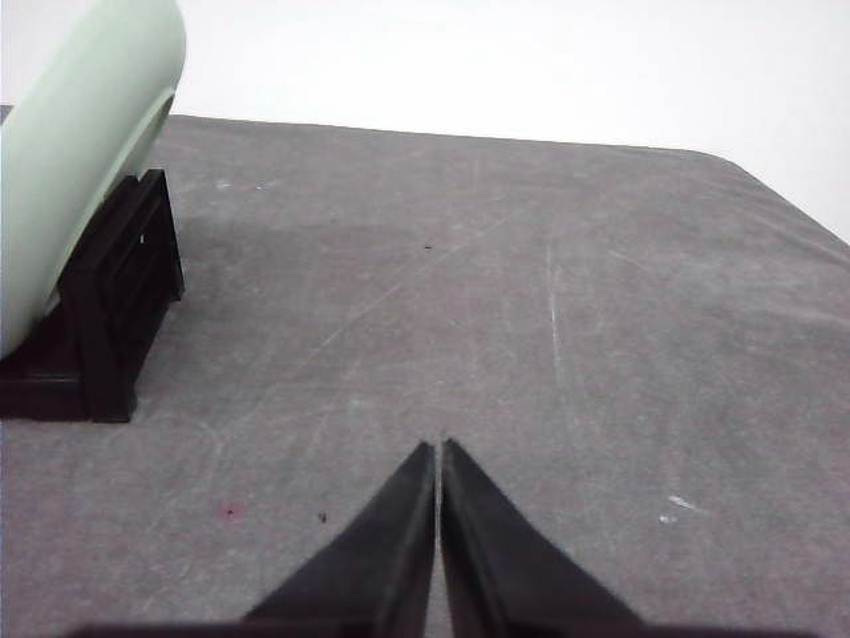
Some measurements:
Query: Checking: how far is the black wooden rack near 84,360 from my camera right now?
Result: 0.258 metres.
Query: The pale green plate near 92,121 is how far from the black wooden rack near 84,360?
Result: 0.106 metres.
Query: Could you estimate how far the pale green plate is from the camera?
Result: 0.205 metres.
